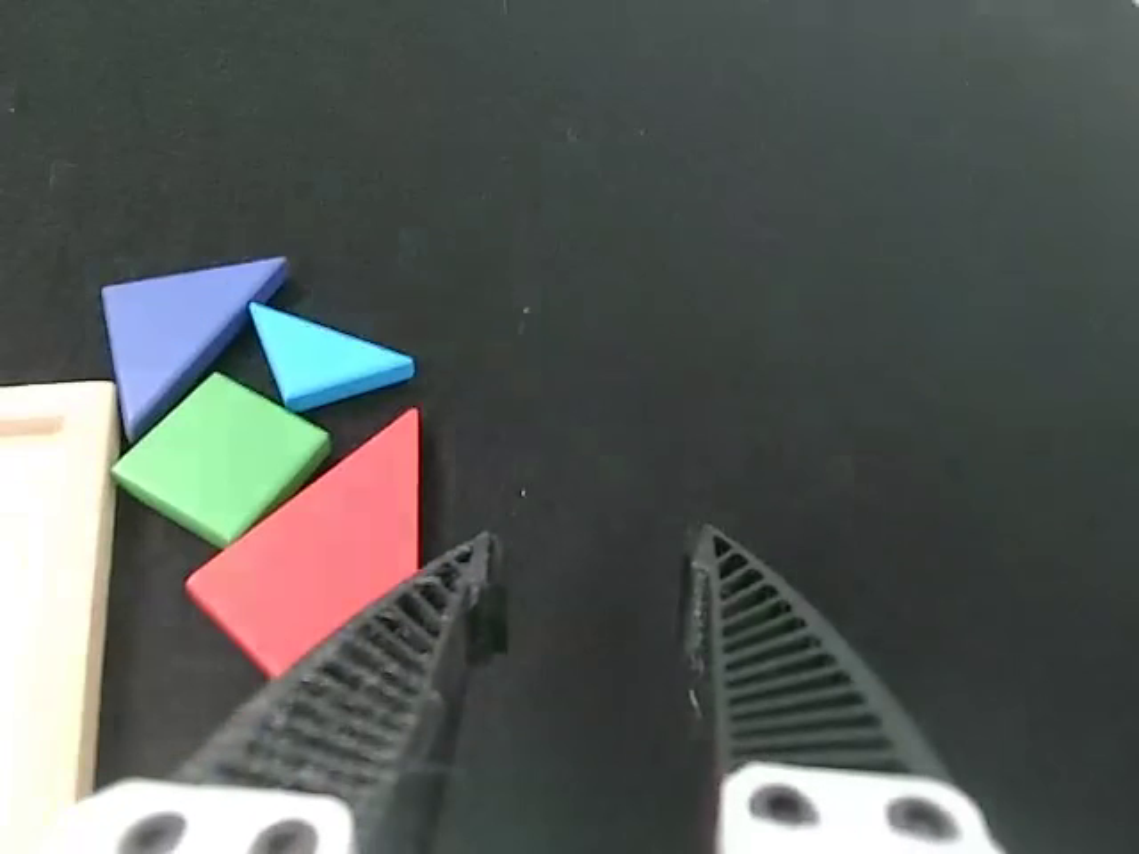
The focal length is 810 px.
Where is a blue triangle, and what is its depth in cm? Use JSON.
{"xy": [323, 365], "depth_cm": 20.9}
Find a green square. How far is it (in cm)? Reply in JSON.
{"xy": [226, 454], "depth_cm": 19.2}
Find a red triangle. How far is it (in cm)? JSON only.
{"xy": [339, 547], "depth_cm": 18.4}
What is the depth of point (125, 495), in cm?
19.0
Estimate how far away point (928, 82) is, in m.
0.308
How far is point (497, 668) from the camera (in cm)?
18.0
